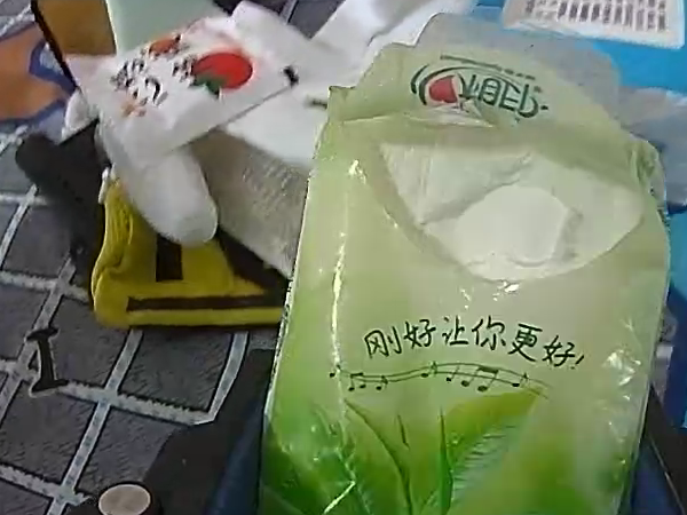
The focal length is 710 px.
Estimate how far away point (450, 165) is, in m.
0.10
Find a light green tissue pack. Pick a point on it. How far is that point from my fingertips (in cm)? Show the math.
Where the fingertips would meet: pixel (448, 382), depth: about 12.9 cm
Light green tissue pack: pixel (482, 268), depth: about 9.3 cm
Ahead = object depth - fingertip depth = 9.3 - 12.9 = -3.6 cm
Right of the fingertips: about 0.4 cm
Down from the fingertips: about -2.6 cm
Distance = sqrt(ahead^2 + right^2 + down^2) = sqrt((-3.6)^2 + 0.4^2 + (-2.6)^2) = 4.5 cm
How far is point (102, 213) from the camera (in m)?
0.26
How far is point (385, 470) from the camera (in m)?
0.09
